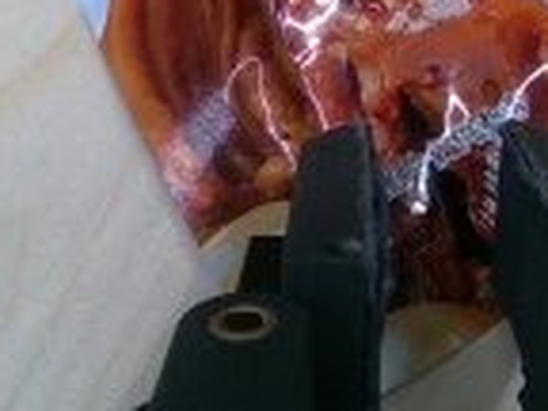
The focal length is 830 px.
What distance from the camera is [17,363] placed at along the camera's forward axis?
11.7 cm

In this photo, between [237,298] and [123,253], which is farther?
[123,253]

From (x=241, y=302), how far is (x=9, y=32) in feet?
0.264

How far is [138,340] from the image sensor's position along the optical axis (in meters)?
0.115

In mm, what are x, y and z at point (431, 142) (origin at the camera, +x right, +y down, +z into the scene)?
(19, -8, 97)

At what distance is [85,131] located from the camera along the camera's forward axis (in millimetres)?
126

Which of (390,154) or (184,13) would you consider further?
(184,13)

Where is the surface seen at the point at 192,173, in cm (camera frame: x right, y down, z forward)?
(-1.1, -0.5, 11.7)

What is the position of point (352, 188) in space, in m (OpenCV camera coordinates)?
(0.008, -0.002, 0.081)

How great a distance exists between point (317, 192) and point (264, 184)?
0.094 ft

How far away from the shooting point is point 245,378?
6.3 centimetres

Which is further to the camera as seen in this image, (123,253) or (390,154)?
(123,253)

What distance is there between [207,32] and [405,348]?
2.13 inches

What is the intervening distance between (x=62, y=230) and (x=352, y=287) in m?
0.062

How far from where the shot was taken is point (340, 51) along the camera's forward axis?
112 millimetres

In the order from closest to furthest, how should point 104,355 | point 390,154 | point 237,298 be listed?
point 237,298 → point 390,154 → point 104,355

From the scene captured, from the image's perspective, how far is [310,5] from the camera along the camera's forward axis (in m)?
0.115

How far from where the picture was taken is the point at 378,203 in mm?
86

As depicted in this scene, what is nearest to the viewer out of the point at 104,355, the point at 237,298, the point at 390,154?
the point at 237,298

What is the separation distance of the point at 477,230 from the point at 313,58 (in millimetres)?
35

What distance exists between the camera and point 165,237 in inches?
4.68

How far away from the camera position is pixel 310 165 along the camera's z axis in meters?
0.087

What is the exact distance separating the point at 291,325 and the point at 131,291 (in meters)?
0.053
